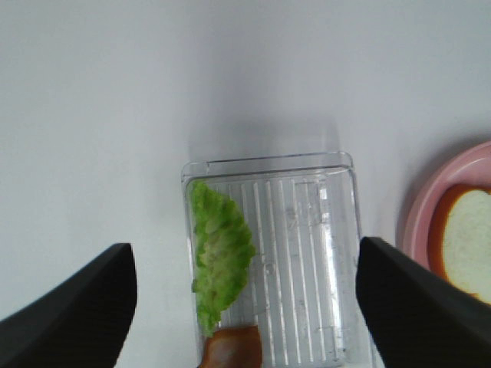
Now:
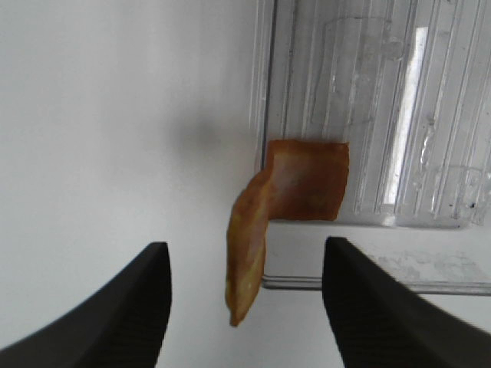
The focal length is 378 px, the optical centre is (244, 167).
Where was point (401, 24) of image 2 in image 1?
[271, 254]
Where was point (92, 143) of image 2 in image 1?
hidden
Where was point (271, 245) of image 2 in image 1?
out of view
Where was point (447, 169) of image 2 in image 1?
[321, 330]
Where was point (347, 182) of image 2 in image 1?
[263, 349]
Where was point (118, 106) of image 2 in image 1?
hidden
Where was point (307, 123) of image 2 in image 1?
[231, 318]
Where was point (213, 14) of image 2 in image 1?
[168, 268]
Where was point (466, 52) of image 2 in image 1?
[310, 262]
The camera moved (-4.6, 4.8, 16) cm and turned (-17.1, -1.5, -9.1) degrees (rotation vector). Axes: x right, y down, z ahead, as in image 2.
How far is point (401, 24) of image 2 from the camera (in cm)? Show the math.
Match in image 1: (271, 254)
Lens distortion: small
With the camera's turn undone = (271, 254) rotated by (17.1, 1.5, 9.1) degrees = (275, 144)
Shift in x = 275 − 401 = -126 px
Pixels from centre = 275 − 244 = 31 px
Depth = (focal length × move right − pixels from centre × move ahead) ÷ shift = (378 × (-4.6) − 31 × 16) ÷ (-126) = (-1738.8 − 496) ÷ (-126) = -2234.8 ÷ (-126) = 17.7 cm
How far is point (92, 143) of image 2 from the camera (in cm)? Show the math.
Match in image 1: hidden, so can't triangulate
Depth ≈ 18.9 cm
